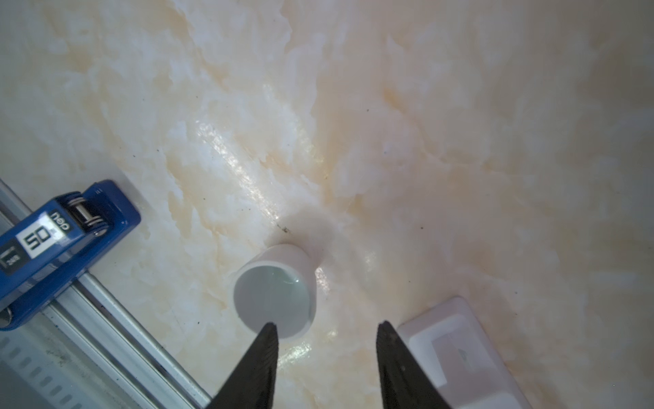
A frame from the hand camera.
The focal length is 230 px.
the spot at pixel [77, 39] depth: 13 cm
distance the white six-hole rack at [455, 350] to the small white cup at [274, 294]: 11 cm
the spot at pixel [291, 114] z distance from camera: 13 cm
distance from camera to the white six-hole rack at [455, 350]: 13 cm
Euclidean distance the spot at pixel [346, 208] to the blue clamp at [53, 244]: 16 cm
